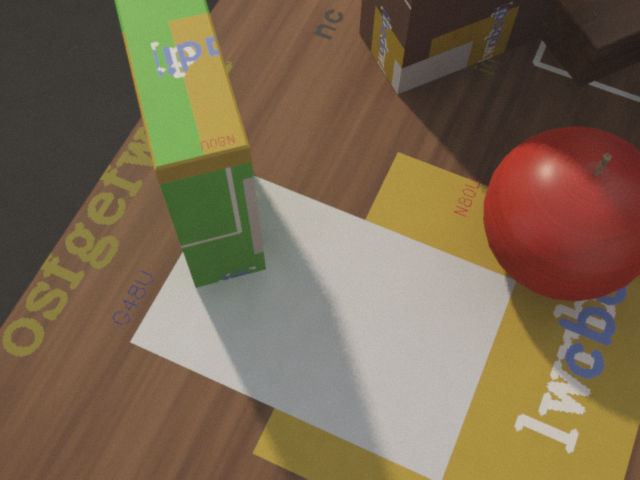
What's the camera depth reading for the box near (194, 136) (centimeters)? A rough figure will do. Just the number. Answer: 23
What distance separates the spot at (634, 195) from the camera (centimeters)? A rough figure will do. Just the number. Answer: 26
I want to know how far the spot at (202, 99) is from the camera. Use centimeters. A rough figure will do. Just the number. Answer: 24
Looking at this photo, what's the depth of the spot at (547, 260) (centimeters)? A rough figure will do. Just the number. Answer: 27
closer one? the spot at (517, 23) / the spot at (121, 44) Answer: spot at (517, 23)
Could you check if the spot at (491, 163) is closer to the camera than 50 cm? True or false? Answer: True.
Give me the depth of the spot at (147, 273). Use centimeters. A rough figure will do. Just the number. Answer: 31
